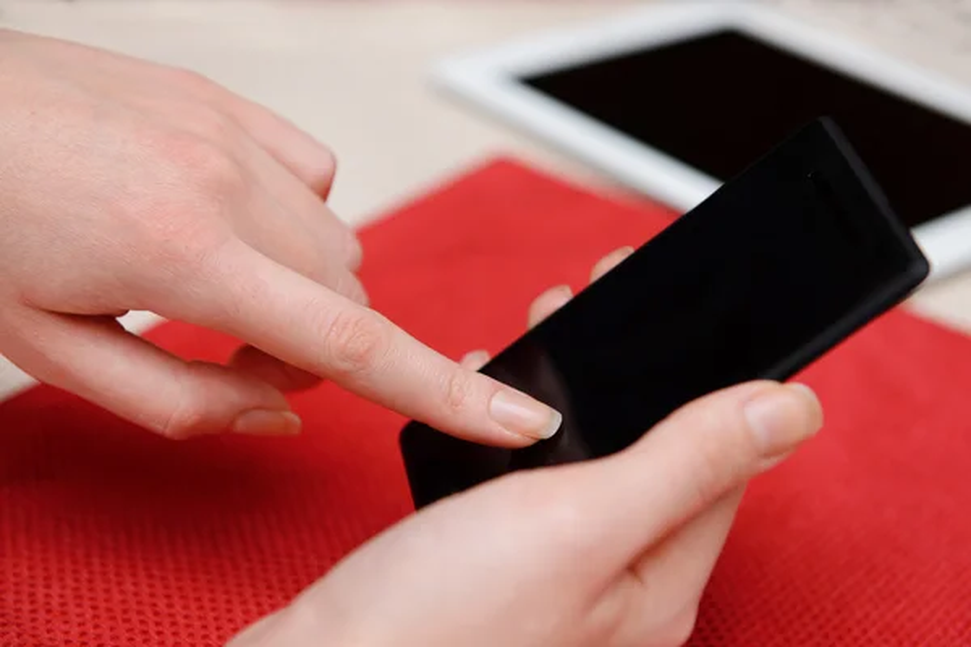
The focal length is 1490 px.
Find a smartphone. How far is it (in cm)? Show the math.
Position in the image: (696, 312)
Endpoints: (410, 482), (886, 201)
Apparent size = √((886 - 410)² + (482 - 201)²) = 553 px
True size ≈ 12.3 cm
Distance = focal length × true size / apparent size = 1490 × 12.3 / 553 = 33.1 cm
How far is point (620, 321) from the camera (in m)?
0.35
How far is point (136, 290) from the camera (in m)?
0.34
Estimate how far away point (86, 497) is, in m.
0.38
